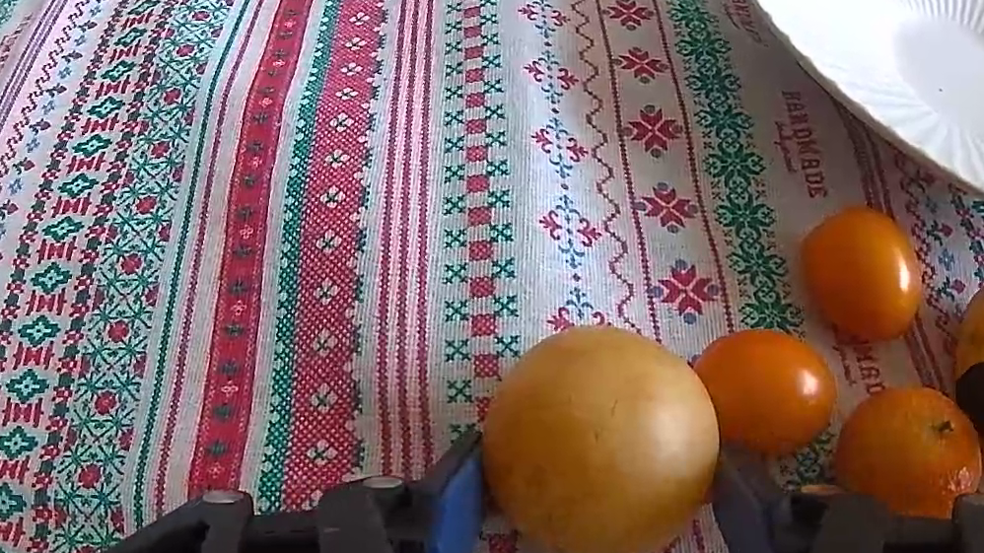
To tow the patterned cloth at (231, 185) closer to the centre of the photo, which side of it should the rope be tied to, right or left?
Right

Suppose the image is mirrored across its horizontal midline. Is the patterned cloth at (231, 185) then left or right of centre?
Left

